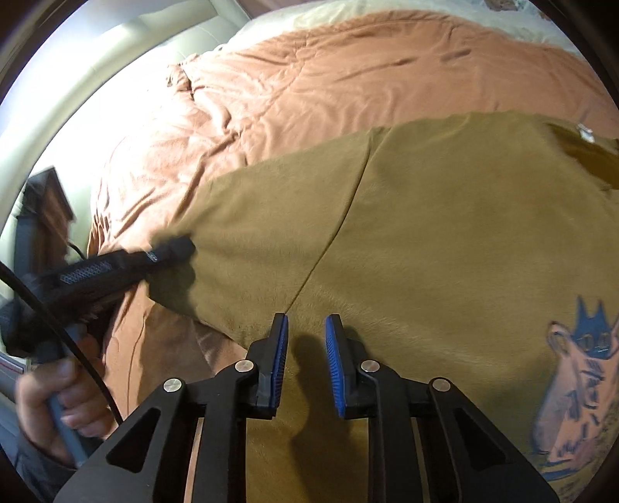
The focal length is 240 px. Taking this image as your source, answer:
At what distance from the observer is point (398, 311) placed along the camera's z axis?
140 millimetres

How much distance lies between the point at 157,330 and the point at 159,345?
0.74 inches

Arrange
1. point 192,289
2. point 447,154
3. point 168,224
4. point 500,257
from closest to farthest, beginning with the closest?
point 500,257, point 447,154, point 192,289, point 168,224

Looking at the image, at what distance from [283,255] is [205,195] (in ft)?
0.573

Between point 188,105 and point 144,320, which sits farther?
point 188,105

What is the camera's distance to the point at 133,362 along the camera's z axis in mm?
209

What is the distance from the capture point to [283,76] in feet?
1.536

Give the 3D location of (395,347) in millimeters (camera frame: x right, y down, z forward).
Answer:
(49, 49, 129)

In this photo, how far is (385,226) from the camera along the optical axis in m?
0.172

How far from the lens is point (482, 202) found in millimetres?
136

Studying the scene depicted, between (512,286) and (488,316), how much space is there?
2.6 centimetres

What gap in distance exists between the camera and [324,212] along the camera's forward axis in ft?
0.659

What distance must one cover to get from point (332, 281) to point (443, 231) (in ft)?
0.279

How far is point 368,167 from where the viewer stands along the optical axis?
194 millimetres

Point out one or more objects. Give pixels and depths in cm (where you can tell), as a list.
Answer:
- bedspread (310, 77): 40.0 cm
- shirt (445, 232): 14.9 cm
- white padded headboard (77, 77)

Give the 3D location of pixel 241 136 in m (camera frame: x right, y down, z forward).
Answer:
(-0.120, -0.216, 0.369)

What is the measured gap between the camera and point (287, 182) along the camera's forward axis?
0.243 m

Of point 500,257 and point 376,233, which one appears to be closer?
point 500,257
